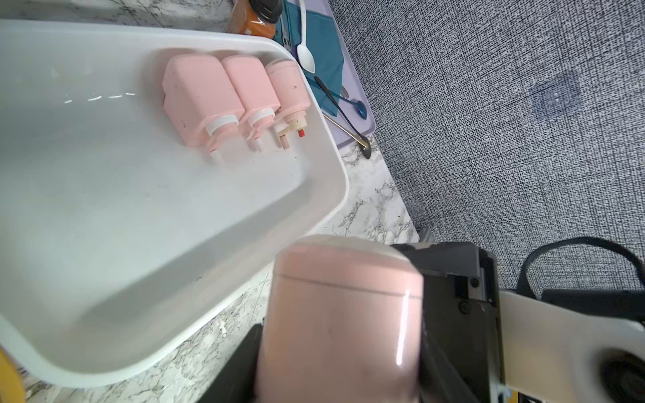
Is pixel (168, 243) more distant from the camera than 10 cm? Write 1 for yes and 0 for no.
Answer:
1
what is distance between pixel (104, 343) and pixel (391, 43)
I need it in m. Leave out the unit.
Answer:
0.679
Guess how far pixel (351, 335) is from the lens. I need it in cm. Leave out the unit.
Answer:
6.2
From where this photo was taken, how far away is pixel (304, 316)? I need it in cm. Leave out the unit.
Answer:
6.5
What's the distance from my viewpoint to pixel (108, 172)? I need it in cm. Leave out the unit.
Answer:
22.2
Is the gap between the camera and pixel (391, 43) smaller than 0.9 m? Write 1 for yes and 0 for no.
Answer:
1
